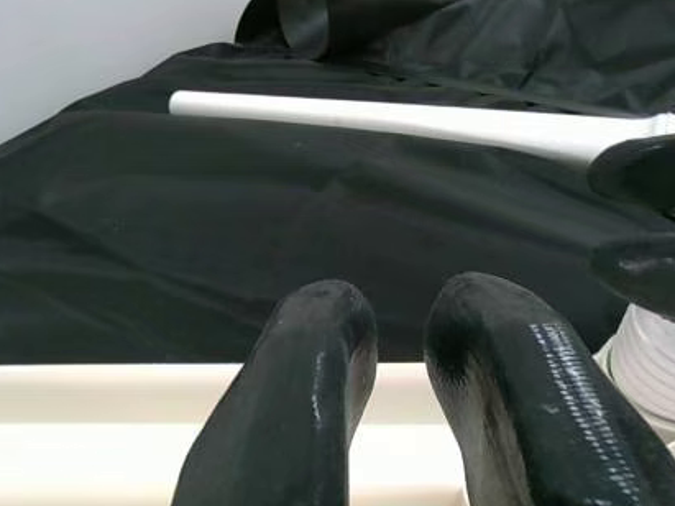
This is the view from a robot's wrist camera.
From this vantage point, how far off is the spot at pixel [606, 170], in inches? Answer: 9.5
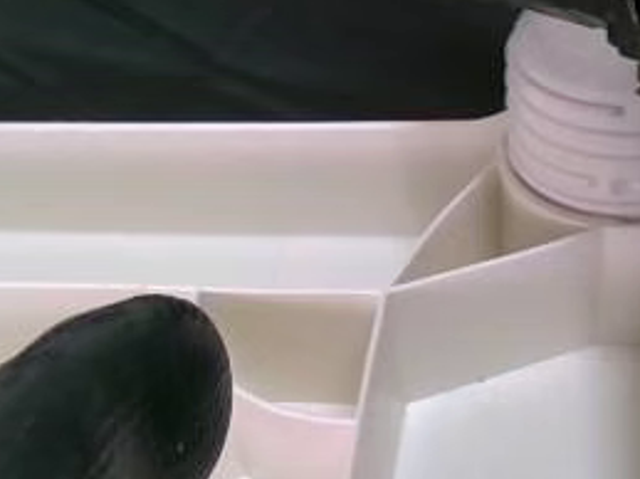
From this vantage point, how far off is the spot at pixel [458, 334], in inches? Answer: 8.6
